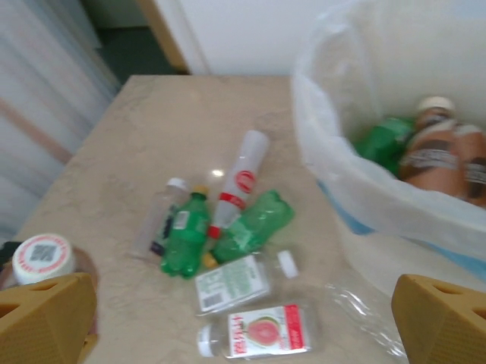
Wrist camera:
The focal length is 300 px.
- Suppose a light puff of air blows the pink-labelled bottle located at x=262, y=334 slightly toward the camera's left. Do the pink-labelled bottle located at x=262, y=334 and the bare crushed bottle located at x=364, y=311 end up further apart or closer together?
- further apart
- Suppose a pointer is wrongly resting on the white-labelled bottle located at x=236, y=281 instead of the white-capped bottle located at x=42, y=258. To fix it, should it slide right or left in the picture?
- left
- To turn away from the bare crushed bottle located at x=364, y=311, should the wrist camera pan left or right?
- left
